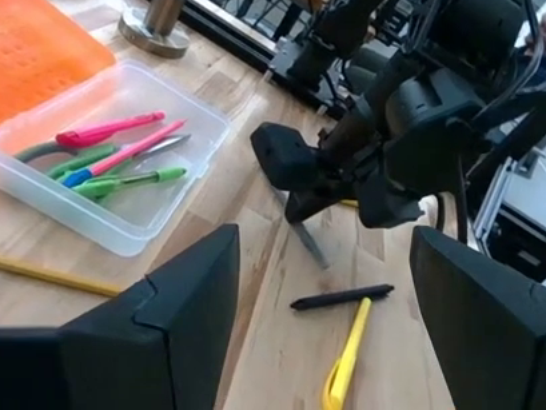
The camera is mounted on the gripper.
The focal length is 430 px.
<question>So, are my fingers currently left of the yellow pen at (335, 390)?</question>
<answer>yes</answer>
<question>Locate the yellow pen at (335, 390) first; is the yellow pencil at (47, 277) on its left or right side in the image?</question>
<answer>left</answer>
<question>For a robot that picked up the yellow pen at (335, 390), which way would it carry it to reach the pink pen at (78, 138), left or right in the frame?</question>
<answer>left</answer>
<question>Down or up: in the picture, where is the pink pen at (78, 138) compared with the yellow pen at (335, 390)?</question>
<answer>up</answer>
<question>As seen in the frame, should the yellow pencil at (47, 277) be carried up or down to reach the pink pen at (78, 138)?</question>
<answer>up</answer>
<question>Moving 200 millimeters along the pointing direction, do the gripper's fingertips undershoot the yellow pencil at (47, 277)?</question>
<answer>no</answer>
